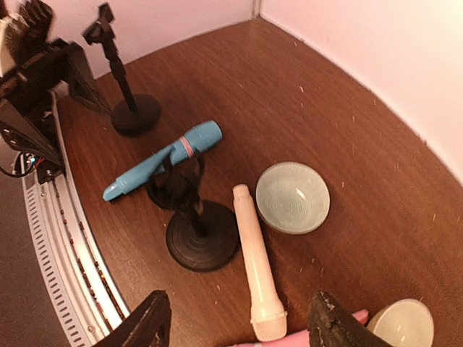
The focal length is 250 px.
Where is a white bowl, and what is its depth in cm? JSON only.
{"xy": [291, 193], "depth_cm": 37.9}
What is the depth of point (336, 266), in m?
0.34
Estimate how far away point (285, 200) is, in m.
0.38
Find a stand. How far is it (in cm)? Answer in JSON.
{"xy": [137, 112], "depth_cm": 47.2}
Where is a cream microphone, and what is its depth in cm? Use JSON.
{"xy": [269, 314], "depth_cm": 27.3}
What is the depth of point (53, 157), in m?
0.17
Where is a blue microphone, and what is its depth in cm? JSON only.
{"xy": [205, 135], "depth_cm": 41.5}
